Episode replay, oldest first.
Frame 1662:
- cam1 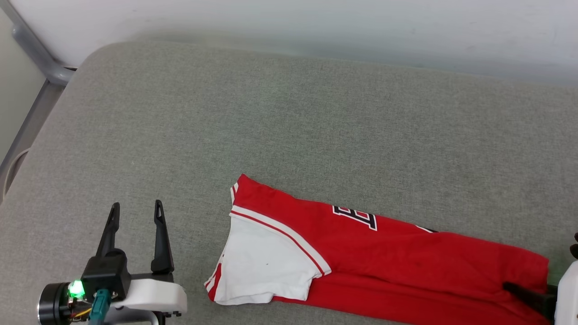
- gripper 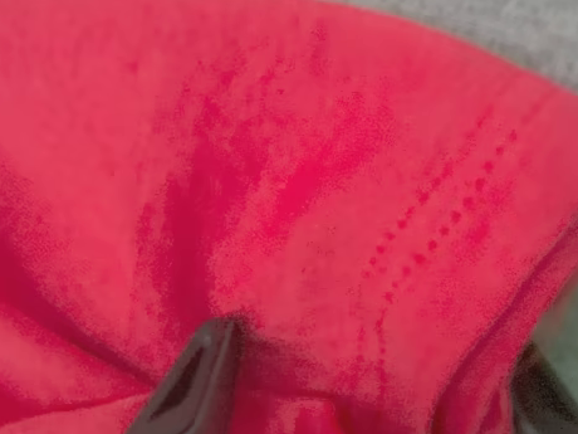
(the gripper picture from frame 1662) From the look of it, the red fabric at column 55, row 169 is 0.12m from the camera.
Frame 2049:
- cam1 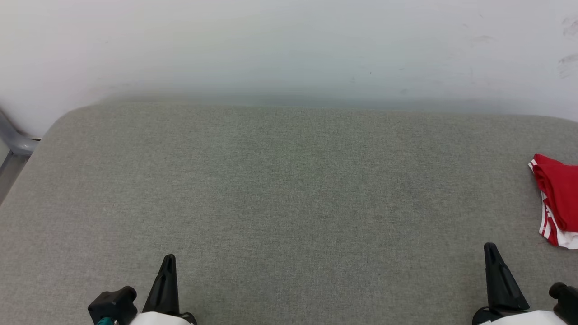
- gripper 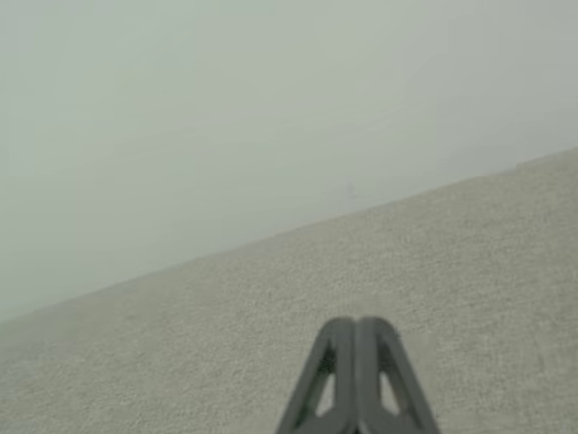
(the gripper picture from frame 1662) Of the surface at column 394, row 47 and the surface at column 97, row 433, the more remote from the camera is the surface at column 97, row 433.
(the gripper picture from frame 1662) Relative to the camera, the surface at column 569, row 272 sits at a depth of 0.08m.
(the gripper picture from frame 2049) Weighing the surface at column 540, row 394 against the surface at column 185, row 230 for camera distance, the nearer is the surface at column 540, row 394.
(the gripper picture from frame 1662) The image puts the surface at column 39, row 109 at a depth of 0.12m.
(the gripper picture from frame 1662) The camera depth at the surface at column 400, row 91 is 0.09m.
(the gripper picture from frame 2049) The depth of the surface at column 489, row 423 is 0.22m.
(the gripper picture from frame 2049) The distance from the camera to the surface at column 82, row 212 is 0.75m.
